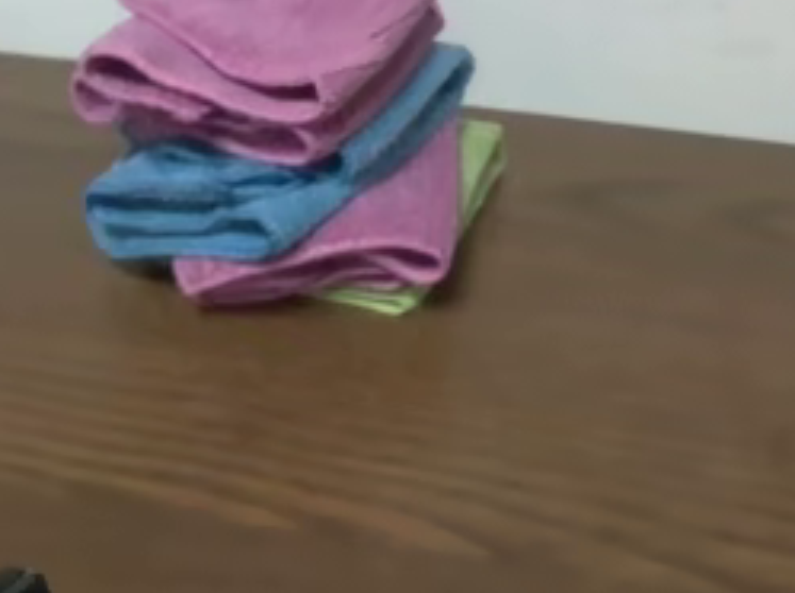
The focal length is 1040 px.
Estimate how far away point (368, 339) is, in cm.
41.7
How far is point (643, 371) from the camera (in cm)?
41.2
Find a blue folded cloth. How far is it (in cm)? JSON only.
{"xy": [250, 196], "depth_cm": 39.6}
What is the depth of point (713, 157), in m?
0.589
